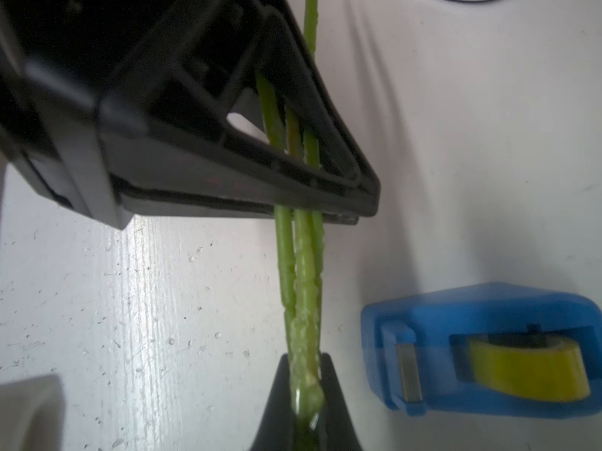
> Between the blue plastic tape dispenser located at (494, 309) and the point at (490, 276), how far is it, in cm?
The distance is about 5.5 cm.
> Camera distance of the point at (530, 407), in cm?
Roughly 12.1 cm from the viewpoint.
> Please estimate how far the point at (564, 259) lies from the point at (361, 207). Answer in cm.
approx 19.4 cm
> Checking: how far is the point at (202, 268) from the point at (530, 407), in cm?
My estimate is 19.3 cm.
